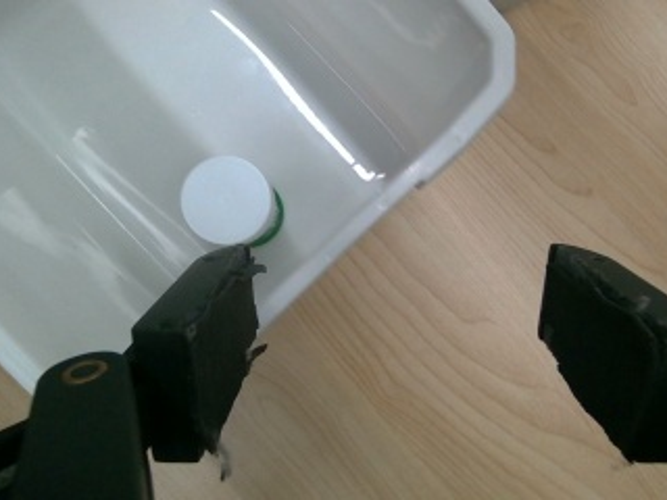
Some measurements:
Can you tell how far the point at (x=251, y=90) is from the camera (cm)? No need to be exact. About 26 centimetres.
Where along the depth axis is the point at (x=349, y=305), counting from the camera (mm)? Close to 258 millimetres.
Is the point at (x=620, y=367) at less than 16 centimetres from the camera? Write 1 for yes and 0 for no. 1
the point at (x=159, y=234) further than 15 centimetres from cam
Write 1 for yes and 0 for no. 1
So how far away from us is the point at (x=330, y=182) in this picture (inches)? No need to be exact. 10 inches.
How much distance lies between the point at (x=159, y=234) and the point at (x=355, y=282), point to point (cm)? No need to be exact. They're about 11 centimetres apart.
